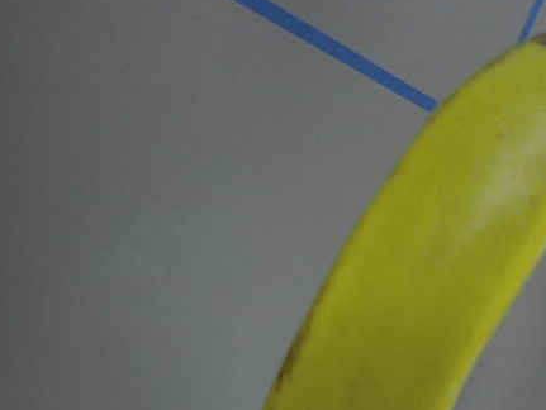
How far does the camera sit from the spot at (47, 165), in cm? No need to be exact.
31 cm from the camera.
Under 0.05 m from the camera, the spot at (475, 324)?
no
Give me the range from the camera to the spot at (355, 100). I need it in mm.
Looks like 408 mm.
